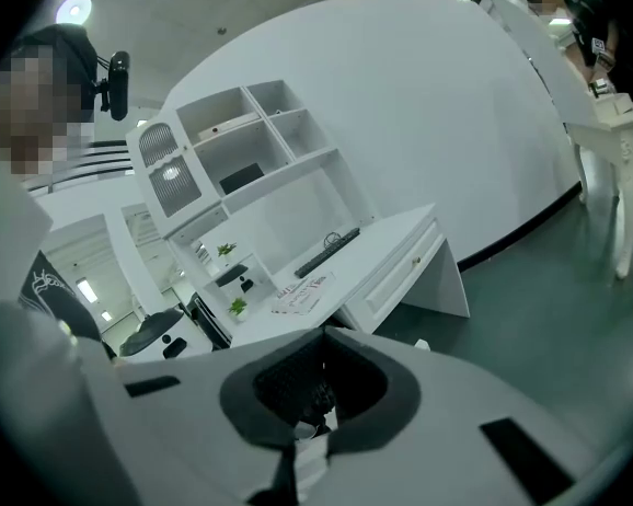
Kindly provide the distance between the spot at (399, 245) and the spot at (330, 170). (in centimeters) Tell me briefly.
The distance separating the spot at (399, 245) and the spot at (330, 170) is roughly 73.9 cm.
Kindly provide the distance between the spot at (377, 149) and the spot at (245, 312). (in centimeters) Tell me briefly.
The distance separating the spot at (377, 149) and the spot at (245, 312) is roughly 110.8 cm.
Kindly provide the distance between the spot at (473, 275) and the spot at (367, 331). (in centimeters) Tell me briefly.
The distance separating the spot at (473, 275) and the spot at (367, 331) is roughly 116.2 cm.
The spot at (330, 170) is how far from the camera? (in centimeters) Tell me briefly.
The spot at (330, 170) sits 99.5 cm from the camera.
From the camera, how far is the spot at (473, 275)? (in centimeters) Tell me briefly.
In this image, the depth of the spot at (473, 275) is roughly 95.1 cm.
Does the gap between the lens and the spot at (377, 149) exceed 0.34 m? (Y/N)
Y.
